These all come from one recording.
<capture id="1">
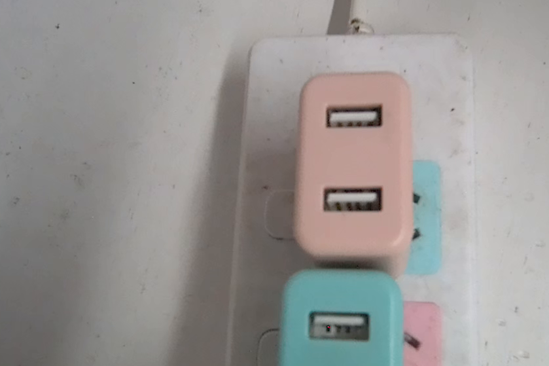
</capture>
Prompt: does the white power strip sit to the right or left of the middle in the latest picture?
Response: right

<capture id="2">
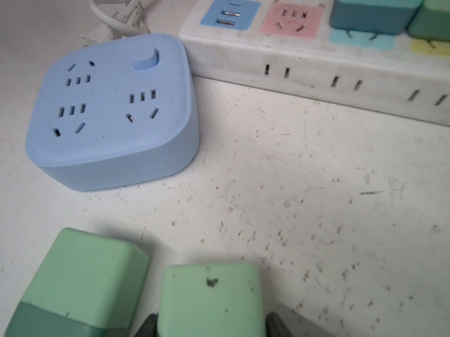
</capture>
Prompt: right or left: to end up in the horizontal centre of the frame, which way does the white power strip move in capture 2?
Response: left

